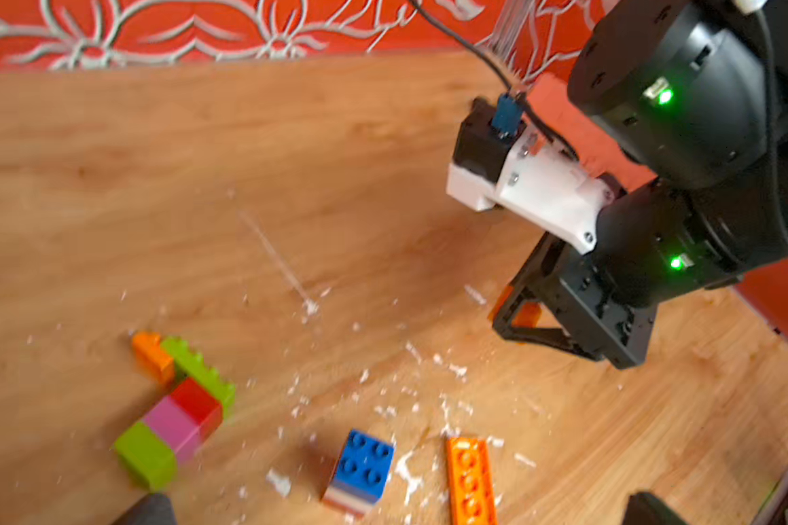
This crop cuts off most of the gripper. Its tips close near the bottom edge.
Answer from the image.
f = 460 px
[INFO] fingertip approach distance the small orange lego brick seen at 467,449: 199 mm
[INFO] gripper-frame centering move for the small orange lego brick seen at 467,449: 58 mm to the right, then 206 mm down
